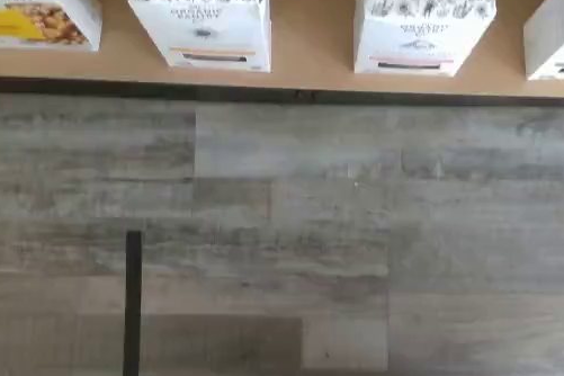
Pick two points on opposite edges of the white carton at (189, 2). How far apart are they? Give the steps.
Physical span ≈ 12.7 cm
Endpoints: (129, 0), (268, 6)
Span in pixels = √((268 - 129)² + (6 - 0)²) = 139 px
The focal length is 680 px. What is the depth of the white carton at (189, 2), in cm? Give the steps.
Depth = focal length × physical span / span in pixels = 680 × 12.7 / 139 = 62.1 cm
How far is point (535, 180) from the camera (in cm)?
86.2
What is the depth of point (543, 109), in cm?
87.4
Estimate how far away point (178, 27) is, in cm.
67.5
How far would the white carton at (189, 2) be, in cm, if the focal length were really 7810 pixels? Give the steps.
Depth = focal length × physical span / span in pixels = 7810 × 12.7 / 139 = 713.6 cm
